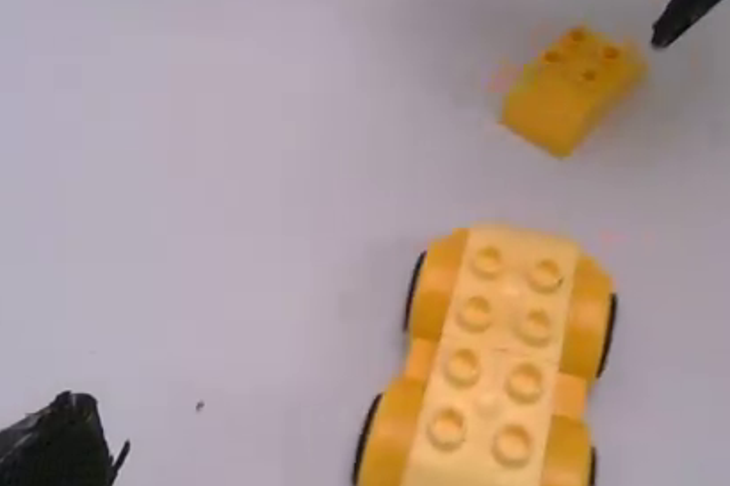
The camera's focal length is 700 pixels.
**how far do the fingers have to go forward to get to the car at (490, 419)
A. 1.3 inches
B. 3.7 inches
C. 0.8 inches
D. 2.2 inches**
D

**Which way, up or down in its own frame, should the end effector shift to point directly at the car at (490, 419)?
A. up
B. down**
B

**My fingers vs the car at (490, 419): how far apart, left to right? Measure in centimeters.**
right by 1.2 centimeters

